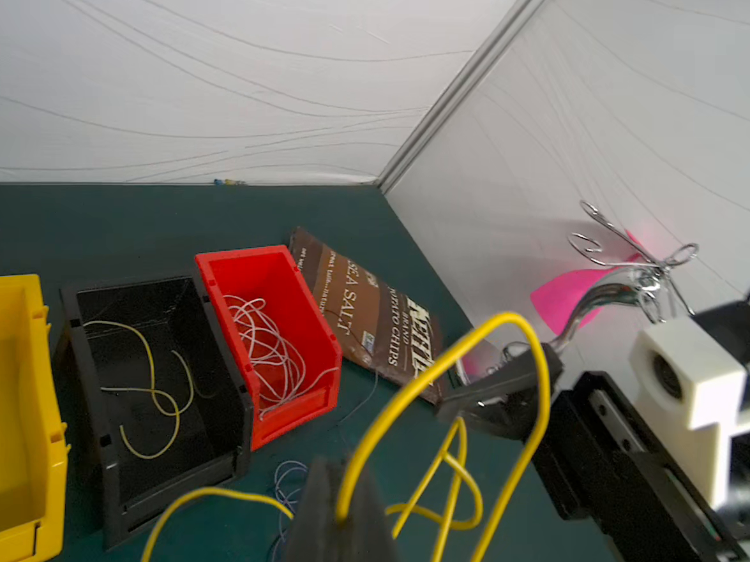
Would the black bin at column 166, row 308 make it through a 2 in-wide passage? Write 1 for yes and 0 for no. 0
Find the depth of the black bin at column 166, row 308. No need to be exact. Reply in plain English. Seen from the camera, the black bin at column 166, row 308 lies at a depth of 44 cm.
